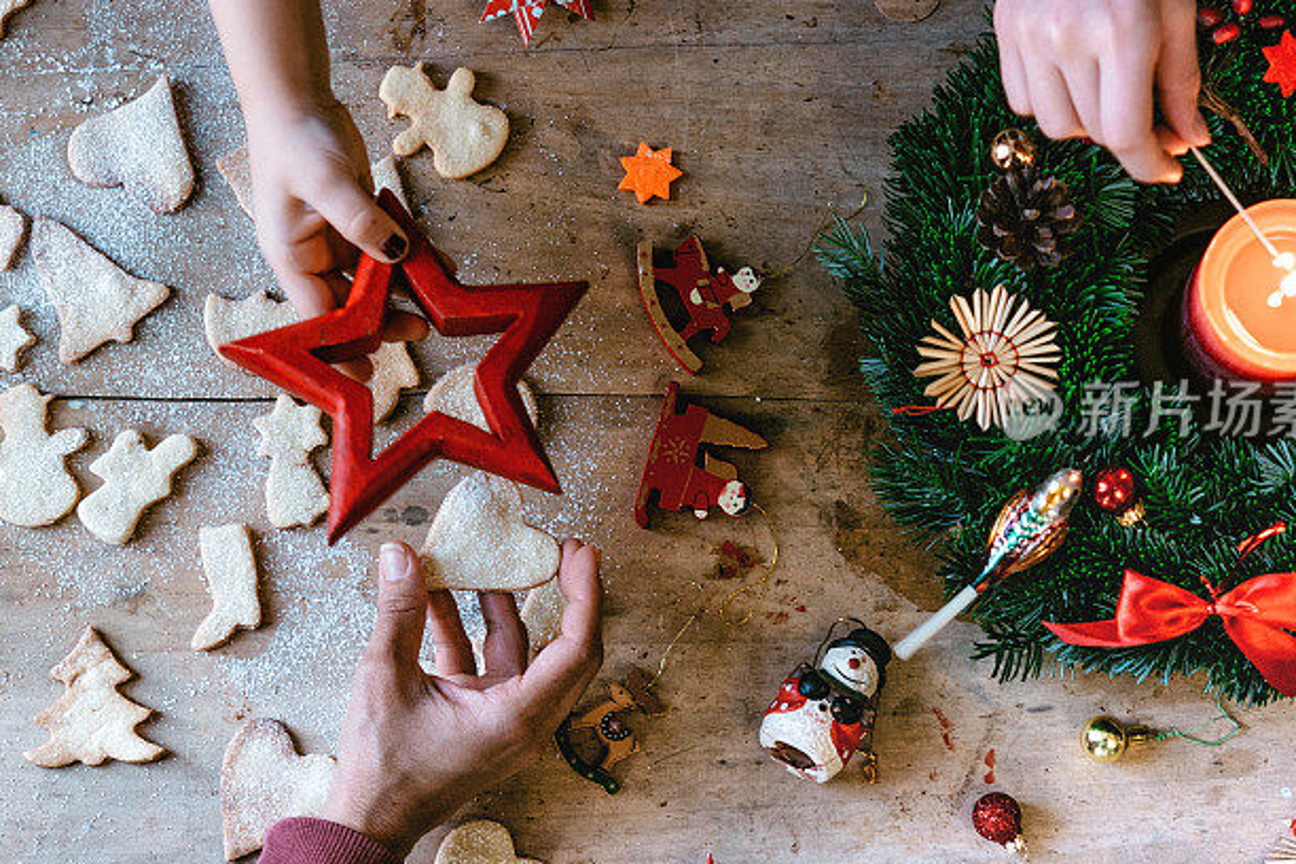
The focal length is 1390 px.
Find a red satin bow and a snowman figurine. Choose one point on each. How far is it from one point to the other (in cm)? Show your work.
Red satin bow: pixel (1237, 615), depth ≈ 55.8 cm
Snowman figurine: pixel (829, 706), depth ≈ 61.6 cm
Gap in the image plane ≈ 16.3 cm
Depth gap = 61.6 - 55.8 = 5.8 cm
Distance = √(gap in the image plane² + depth gap²) = √(16.3² + 5.8²) = 17.3 cm
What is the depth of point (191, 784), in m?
0.654
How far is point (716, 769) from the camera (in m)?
0.656
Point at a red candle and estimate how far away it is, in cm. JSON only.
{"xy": [1280, 293], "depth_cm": 54.2}
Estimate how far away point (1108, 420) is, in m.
0.562
